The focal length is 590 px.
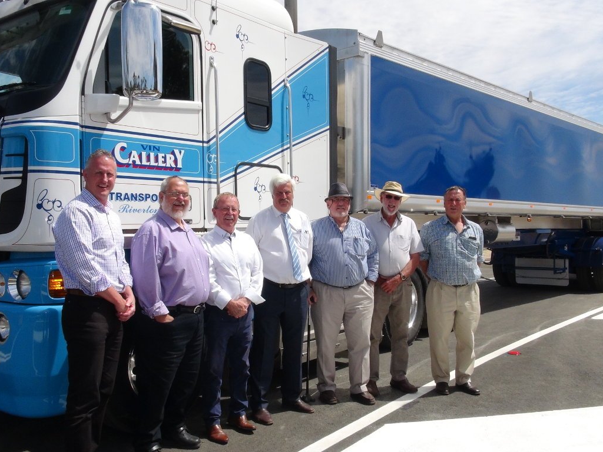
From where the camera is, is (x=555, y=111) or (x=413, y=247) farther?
(x=555, y=111)

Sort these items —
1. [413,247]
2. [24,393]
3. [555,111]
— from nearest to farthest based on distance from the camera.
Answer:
1. [24,393]
2. [413,247]
3. [555,111]

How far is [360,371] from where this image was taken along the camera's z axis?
5065 millimetres

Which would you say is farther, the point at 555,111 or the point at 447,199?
the point at 555,111

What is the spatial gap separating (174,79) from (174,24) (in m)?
0.39

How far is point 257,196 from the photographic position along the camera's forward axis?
16.3 feet

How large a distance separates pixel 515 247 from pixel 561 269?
3.90ft

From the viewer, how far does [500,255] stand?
1317cm

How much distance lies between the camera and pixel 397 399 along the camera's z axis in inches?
206

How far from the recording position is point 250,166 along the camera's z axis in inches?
193

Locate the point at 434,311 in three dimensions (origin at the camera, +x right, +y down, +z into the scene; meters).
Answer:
(1.24, 0.79, 5.52)

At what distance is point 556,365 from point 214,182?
422cm

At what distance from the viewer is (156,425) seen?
153 inches

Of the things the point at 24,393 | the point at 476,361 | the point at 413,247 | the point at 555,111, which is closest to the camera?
the point at 24,393

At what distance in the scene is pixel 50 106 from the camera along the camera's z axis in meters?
3.70

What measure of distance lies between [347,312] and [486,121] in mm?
4832

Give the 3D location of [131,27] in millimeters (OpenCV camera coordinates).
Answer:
(-1061, -1241, 3656)

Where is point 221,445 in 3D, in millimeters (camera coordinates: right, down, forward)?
(-559, 1539, 4117)

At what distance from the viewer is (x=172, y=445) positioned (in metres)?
4.08

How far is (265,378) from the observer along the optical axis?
15.2 feet

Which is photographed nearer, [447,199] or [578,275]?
[447,199]

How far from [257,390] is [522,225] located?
6725mm

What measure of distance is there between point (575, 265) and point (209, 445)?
34.4ft
